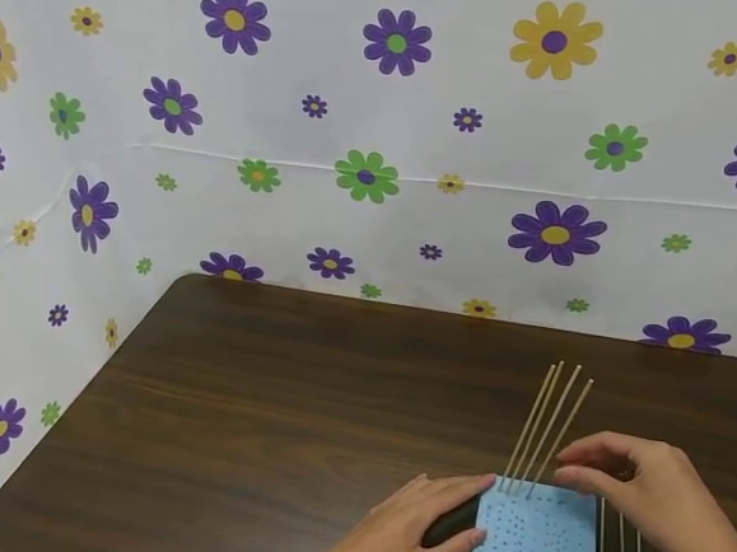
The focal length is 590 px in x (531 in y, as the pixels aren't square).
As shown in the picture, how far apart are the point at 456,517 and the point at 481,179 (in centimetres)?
36.7

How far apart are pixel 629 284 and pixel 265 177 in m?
0.43

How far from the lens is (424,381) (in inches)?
27.46

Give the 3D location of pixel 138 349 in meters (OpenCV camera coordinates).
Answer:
(-0.289, 0.102, 0.736)

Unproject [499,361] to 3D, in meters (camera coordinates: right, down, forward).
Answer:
(0.162, 0.118, 0.725)

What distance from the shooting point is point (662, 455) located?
1.402ft

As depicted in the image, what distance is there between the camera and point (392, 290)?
0.78m

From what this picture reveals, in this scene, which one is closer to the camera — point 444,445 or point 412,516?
point 412,516

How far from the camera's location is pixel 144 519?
1.796ft

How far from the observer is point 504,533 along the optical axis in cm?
49.0

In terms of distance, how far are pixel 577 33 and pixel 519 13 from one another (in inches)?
1.97

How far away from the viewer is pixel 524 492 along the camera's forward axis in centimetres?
51.7

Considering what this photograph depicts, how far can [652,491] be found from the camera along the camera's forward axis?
0.42 metres

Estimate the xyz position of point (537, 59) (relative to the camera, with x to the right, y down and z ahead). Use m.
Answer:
(0.142, -0.202, 0.514)

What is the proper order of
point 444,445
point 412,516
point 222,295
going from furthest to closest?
point 222,295 > point 444,445 > point 412,516

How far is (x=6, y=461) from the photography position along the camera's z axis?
58.1cm

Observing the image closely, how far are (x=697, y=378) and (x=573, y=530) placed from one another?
30.6 centimetres

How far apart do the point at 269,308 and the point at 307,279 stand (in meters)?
0.07

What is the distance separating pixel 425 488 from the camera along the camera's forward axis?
519mm

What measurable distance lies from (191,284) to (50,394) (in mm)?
271

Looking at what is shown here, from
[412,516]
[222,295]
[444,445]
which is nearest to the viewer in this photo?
[412,516]
